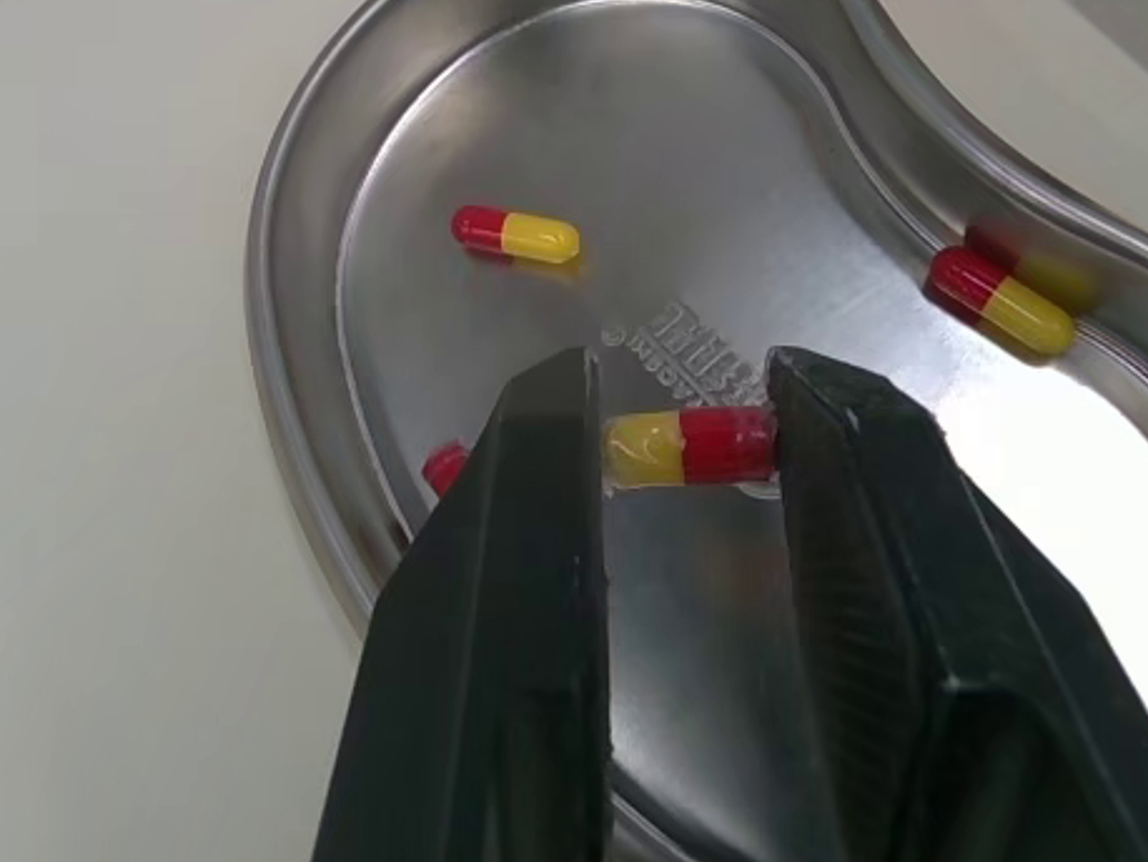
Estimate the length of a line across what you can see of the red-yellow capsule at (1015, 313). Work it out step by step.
Real size ≈ 2.2 cm
Edge pixels: (933, 264), (1068, 345)
Size in pixels = √((1068 - 933)² + (345 - 264)²) = 157 px
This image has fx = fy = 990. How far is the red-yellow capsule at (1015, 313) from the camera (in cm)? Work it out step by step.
Distance = focal length × real size / size in pixels = 990 × 2.2 / 157 = 13.9 cm
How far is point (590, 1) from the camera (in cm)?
18.3
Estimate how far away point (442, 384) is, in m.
0.160
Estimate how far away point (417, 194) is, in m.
0.176
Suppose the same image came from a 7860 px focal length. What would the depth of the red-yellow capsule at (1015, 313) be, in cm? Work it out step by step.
Distance = focal length × real size / size in pixels = 7860 × 2.2 / 157 = 110.1 cm
